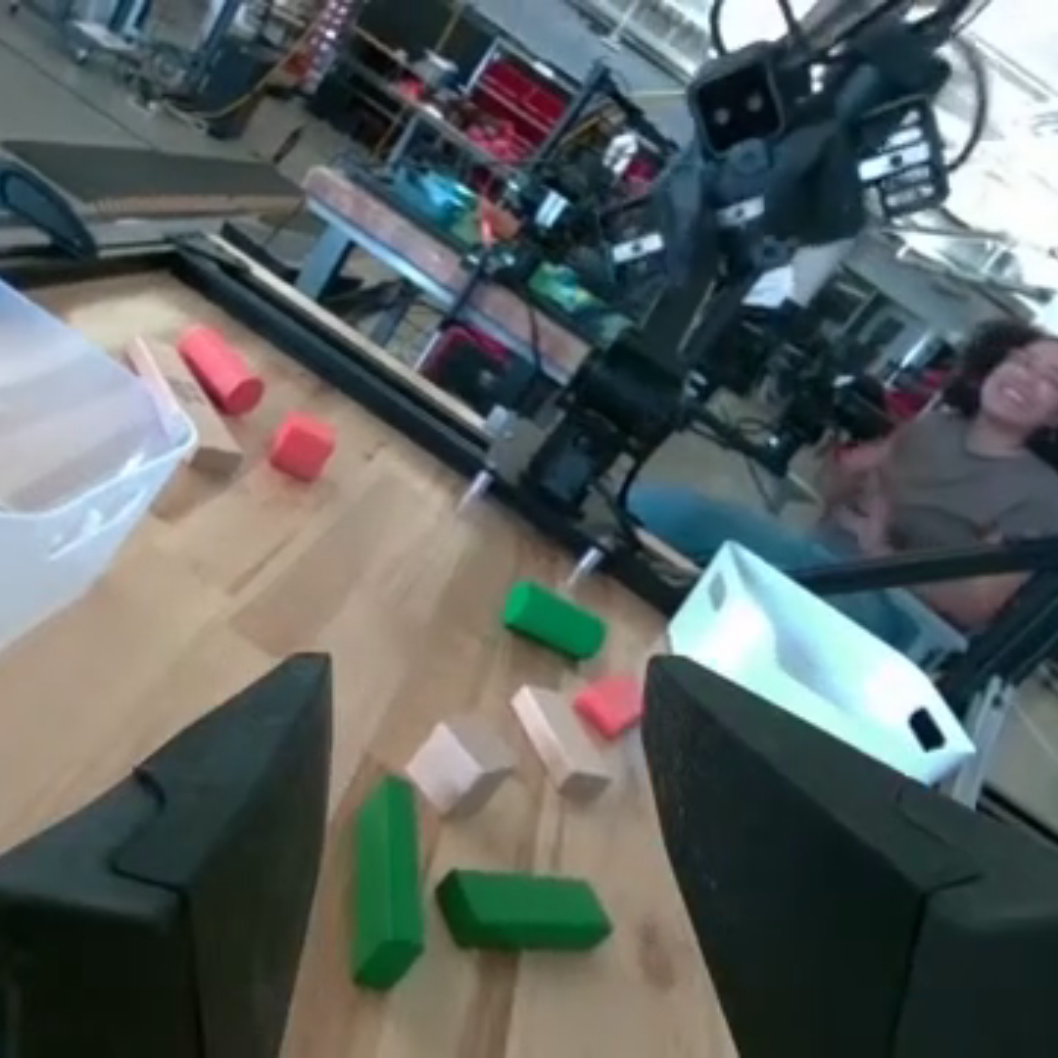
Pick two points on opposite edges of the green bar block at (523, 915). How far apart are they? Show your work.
Physical size: about 2.7 cm
Edges: (523, 946), (525, 873)
Apparent size = sqrt((525 - 523)^2 + (946 - 873)^2) = 73 px
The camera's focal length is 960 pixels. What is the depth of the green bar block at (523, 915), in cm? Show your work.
Depth = focal length * physical size / apparent size = 960 * 2.7 / 73 = 35.5 cm
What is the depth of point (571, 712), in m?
0.558
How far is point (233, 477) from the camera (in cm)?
55.4
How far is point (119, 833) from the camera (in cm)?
6.5
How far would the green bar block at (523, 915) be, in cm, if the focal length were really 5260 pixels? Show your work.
Depth = focal length * physical size / apparent size = 5260 * 2.7 / 73 = 194.5 cm
